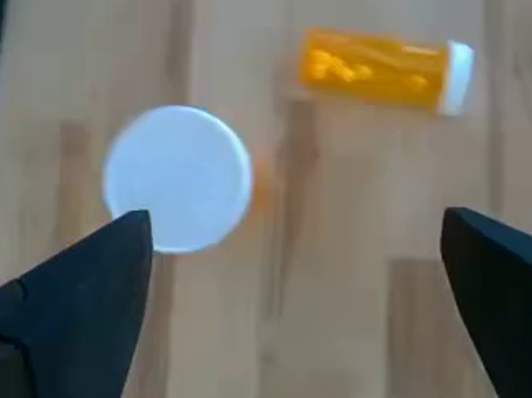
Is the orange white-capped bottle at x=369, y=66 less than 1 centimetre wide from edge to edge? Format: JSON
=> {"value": false}
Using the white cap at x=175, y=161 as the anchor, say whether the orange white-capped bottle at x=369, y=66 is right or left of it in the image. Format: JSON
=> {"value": "right"}
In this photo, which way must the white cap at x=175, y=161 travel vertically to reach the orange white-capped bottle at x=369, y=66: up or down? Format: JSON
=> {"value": "up"}
